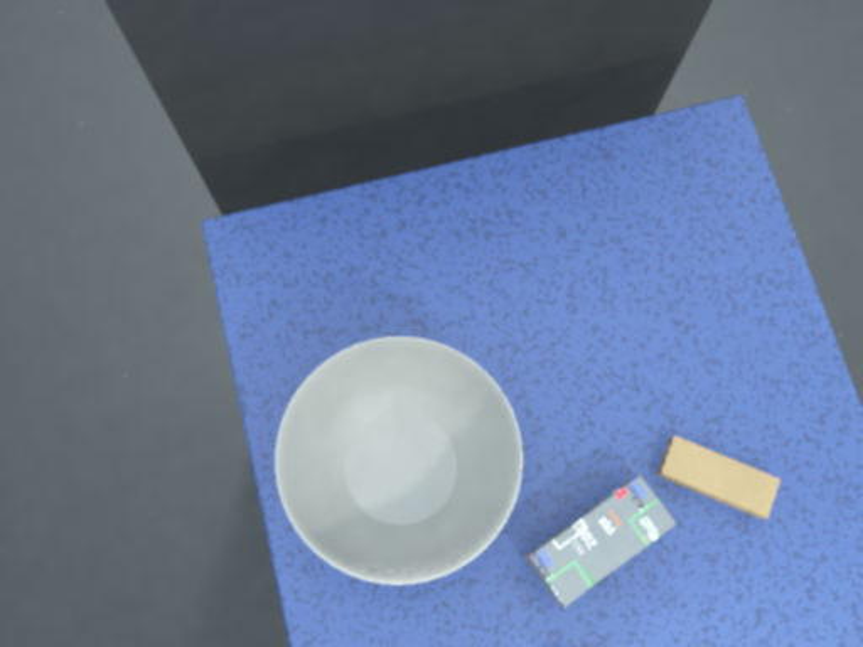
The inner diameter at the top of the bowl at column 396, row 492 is 20.2cm.
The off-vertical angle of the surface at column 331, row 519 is 45°.
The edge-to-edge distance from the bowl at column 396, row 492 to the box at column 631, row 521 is 4.0cm.
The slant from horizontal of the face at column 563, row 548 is 0°.
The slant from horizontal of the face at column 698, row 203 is 0°.
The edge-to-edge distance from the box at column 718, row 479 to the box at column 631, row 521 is 2.3cm.
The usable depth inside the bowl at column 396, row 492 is 8.2cm.
